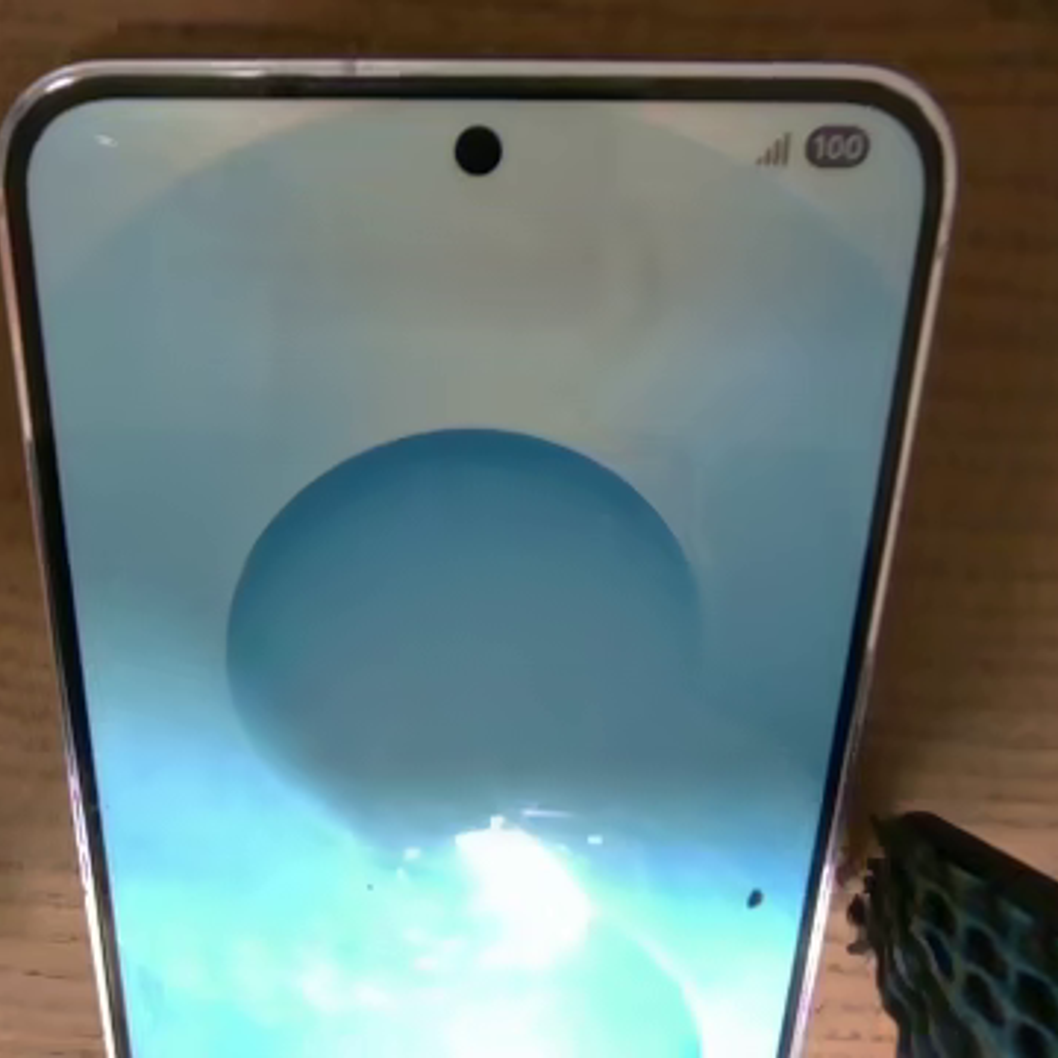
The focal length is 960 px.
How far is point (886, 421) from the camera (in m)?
0.076
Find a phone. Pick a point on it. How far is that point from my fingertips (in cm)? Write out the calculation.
Where the fingertips would meet: pixel (396, 869), depth ≈ 9.5 cm
Phone: pixel (471, 321), depth ≈ 7.4 cm
Forward = object depth - fingertip depth = 7.4 - 9.5 = -2.1 cm
Right of the fingertips ≈ 0.6 cm
Down from the fingertips ≈ -5.0 cm
Straight-line distance = √(forward² + right² + down²) = √((-2.1)² + 0.6² + (-5.0)²) = 5.5 cm
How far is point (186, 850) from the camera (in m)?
0.088
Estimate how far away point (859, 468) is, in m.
0.077
